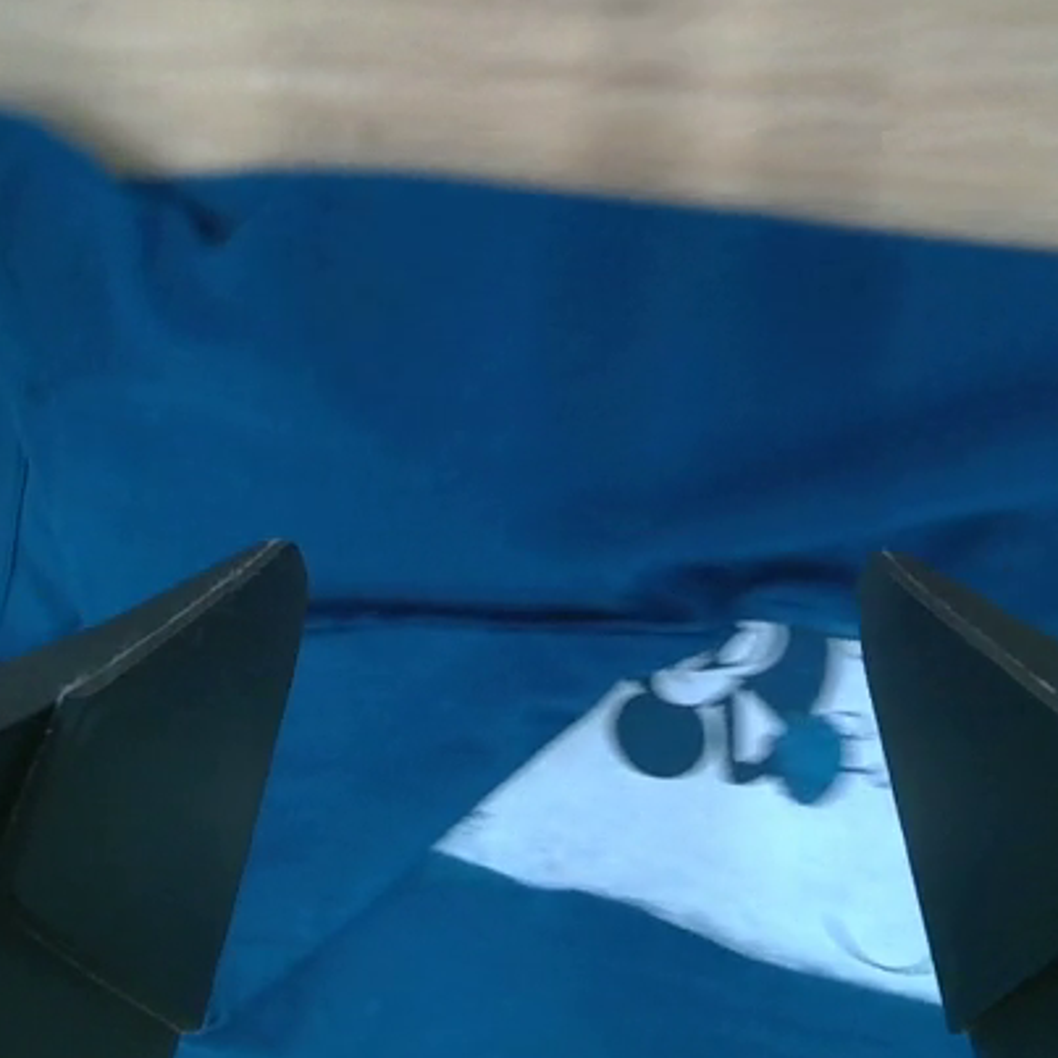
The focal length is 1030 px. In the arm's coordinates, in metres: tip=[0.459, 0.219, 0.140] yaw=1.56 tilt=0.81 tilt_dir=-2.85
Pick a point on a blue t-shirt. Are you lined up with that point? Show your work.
Blue t-shirt: pixel (584, 452)
Going straight down, the gripper lands at: (712, 473)
Gap right in the image ≈ -0.033 m
Gap up in the image ≈ 0.004 m
Image right, in the arm's axes = (cos(yaw), sin(yaw)) = (cos(1.56), sin(1.56)) = (0.011, 1.000)
Image up, in the arm's axes = (-sin(yaw), cos(yaw)) = (-1.000, 0.011)
Move = gap right × image right + gap up × image up = -0.033 × (0.011, 1.000) + 0.004 × (-1.000, 0.011) = (-0.004, -0.033) m
Target = tip + move = (0.459, 0.219) + (-0.004, -0.033) = (0.455, 0.186) m
Distance to move = √((-0.004)² + (-0.033)²) = 0.033 m
Lined up (within 0.02 m)? 0.033 ≥ 0.02, so no
